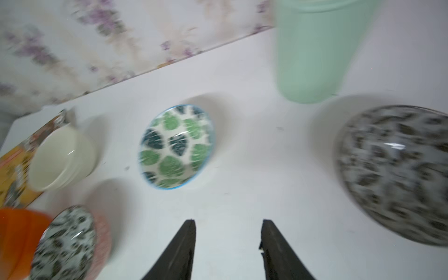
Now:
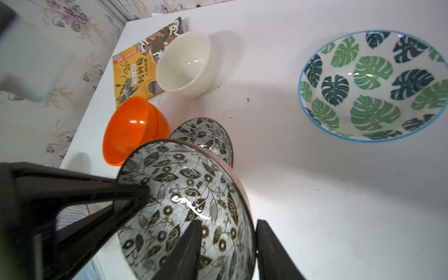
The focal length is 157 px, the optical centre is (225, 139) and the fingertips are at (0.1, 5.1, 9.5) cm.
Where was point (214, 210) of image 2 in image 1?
out of view
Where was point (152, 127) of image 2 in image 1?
[19, 238]
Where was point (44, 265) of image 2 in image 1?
out of view
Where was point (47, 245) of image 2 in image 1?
out of view
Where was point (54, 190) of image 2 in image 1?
out of view
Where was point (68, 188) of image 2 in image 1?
out of view
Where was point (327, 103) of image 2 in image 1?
[176, 156]
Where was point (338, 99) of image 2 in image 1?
[181, 151]
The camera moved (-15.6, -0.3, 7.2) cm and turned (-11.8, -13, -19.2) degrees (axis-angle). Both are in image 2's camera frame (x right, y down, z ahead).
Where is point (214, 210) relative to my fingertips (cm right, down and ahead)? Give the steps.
Same point in image 1: out of view, so can't triangulate
Estimated depth ≈ 16.2 cm
Right of the camera ≈ -1.1 cm
Down from the camera ≈ 6.8 cm
Offset = (right, down, depth) - fingertips = (-1.1, 6.8, 16.2) - (0.1, 5.1, 9.5) = (-1.2, 1.7, 6.7) cm
Between the fingers? no
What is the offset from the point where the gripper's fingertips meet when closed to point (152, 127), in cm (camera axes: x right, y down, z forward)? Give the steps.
Same point in image 1: (19, 238)
Lens distortion: small
Without the rotation = (19, 238) rotated by (11.8, 13, 19.2) degrees = (92, 135)
Parallax in x = 92 - 152 = -60 px
Pixels from centre = 92 - 225 = -133 px
Depth = (focal length * move right - pixels from centre * move ahead) / parallax = (157 * (-15.6) - (-133) * 7.2) / (-60) = (-2449.2 - (-957.6)) / (-60) = -1491.6 / (-60) = 24.9 cm
Right of the camera ≈ -11.5 cm
Down from the camera ≈ -1.6 cm
Offset = (right, down, depth) - fingertips = (-11.5, -1.6, 24.9) - (0.1, 5.1, 9.5) = (-11.6, -6.7, 15.4) cm
Between the fingers? no
